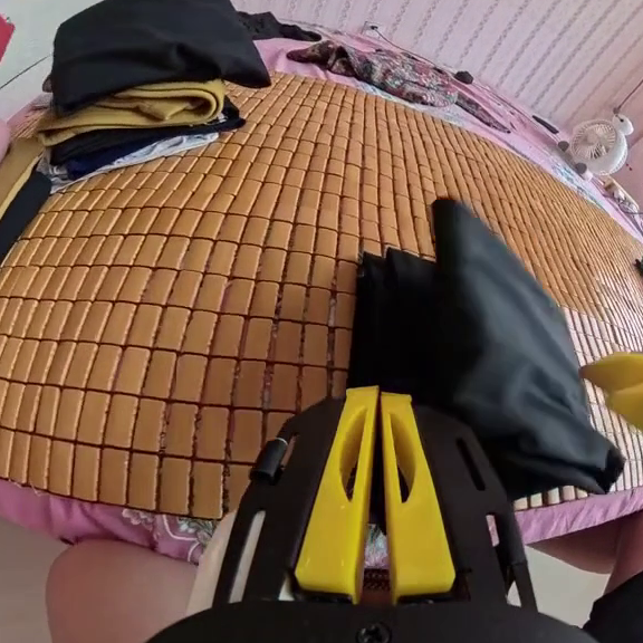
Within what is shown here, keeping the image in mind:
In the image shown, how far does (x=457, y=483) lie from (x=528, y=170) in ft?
2.66

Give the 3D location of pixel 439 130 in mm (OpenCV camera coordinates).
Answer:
(222, -415, 581)

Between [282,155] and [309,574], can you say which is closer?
[309,574]

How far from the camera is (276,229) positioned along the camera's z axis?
0.30 m

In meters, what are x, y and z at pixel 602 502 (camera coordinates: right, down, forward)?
(0.312, 0.191, 0.215)

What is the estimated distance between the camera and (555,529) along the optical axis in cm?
21.0

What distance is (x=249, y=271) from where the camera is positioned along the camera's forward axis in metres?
0.27

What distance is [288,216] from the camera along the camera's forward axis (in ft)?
1.05

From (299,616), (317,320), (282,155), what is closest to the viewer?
(299,616)

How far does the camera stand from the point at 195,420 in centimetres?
20.1

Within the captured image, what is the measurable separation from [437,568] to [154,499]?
189mm

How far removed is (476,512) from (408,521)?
0.02 metres

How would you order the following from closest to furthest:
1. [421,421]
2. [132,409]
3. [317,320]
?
[421,421] < [132,409] < [317,320]

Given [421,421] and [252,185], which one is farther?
[252,185]

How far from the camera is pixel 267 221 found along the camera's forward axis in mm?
309

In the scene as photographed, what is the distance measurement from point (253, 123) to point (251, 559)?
0.51 meters

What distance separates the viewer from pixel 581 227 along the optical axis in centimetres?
53.7

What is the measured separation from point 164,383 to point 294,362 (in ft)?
0.31

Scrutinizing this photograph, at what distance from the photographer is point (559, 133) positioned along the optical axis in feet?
3.54

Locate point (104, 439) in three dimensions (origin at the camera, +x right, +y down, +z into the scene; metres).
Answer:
(-0.153, 0.070, 0.182)

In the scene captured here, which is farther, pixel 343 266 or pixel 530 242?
pixel 530 242

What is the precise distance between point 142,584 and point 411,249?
38.4 cm

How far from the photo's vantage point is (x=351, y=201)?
35.7cm
